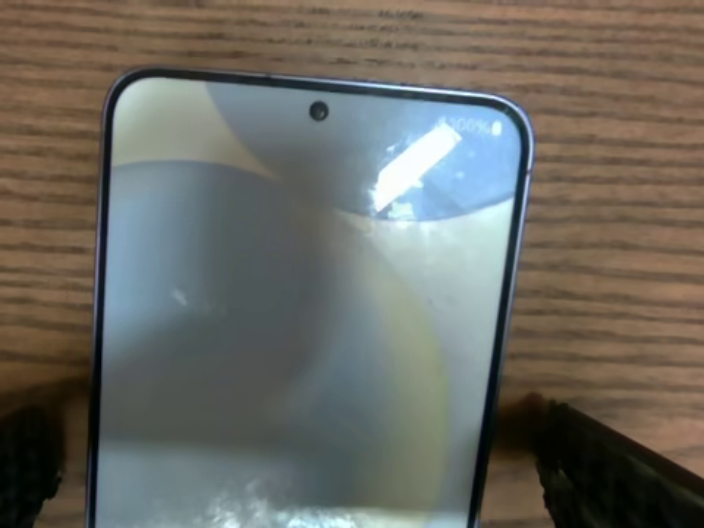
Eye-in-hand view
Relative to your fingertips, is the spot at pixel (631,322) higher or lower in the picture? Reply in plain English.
The spot at pixel (631,322) is higher in the picture.
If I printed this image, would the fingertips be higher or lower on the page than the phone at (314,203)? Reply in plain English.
In the image, the fingertips appear lower than the phone at (314,203).
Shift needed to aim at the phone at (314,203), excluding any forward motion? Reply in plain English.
0.6 cm to the right and 4.4 cm up in the gripper's frame.
